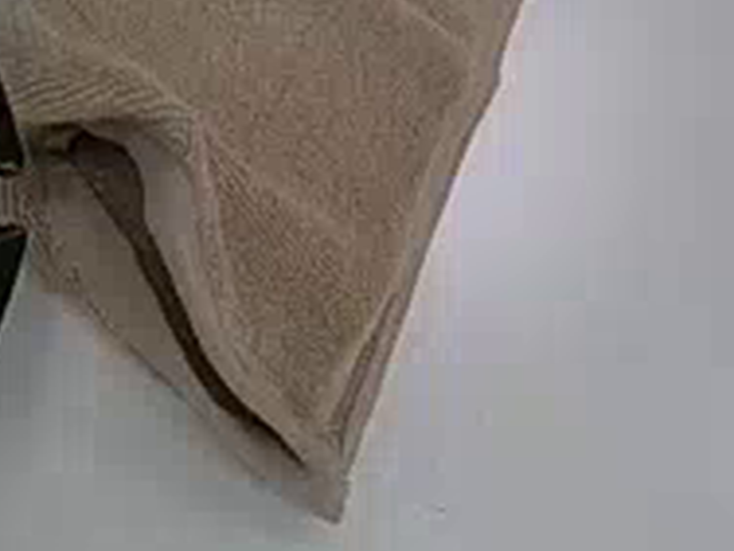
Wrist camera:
- Which is the more distant of the spot at pixel column 372, row 509 and the spot at pixel column 720, row 549?
- The spot at pixel column 720, row 549
- Which is the more distant of the spot at pixel column 599, row 87 and the spot at pixel column 326, row 212?
- The spot at pixel column 599, row 87
- Which is the more distant of the towel at column 310, row 25 and the spot at pixel column 669, row 103?
- The spot at pixel column 669, row 103
- Which is the more distant of the spot at pixel column 83, row 9 and the spot at pixel column 384, row 209?
- The spot at pixel column 384, row 209
